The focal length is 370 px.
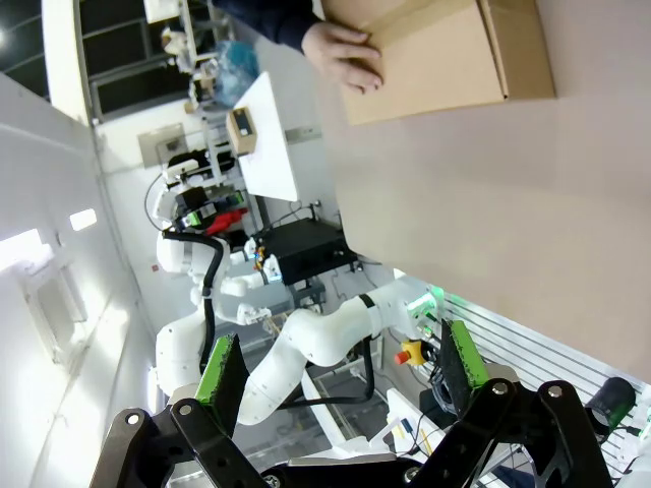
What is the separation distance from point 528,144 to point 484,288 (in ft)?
0.862

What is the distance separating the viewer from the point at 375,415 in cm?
315.5

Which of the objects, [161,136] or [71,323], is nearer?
[71,323]

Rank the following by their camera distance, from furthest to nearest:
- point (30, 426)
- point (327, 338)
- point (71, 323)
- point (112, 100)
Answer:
point (112, 100) → point (71, 323) → point (30, 426) → point (327, 338)

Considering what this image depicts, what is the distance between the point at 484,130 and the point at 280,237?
2.743 m

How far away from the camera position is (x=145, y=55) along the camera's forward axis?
4.612 meters

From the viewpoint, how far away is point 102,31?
4.233m

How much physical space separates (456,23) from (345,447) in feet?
4.378

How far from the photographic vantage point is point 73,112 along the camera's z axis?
428.6 centimetres

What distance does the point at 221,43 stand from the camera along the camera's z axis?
3.503 m

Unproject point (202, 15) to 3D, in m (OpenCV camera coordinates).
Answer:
(-1.700, -3.266, 4.215)

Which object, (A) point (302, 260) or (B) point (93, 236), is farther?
(B) point (93, 236)

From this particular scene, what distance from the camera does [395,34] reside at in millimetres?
419

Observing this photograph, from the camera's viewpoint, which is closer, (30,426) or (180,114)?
(30,426)

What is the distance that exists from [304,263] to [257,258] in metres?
0.422

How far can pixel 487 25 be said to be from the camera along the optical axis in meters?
0.290

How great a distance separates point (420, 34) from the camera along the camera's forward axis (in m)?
0.377

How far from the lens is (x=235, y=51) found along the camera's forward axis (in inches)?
133.65

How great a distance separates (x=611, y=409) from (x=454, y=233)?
16.48 inches

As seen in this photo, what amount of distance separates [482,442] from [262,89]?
1646 mm

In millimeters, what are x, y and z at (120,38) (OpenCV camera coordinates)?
(-3132, -3261, 4384)

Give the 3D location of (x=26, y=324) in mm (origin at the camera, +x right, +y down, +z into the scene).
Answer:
(-1996, 488, 1871)

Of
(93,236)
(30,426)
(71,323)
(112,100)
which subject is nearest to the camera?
(30,426)
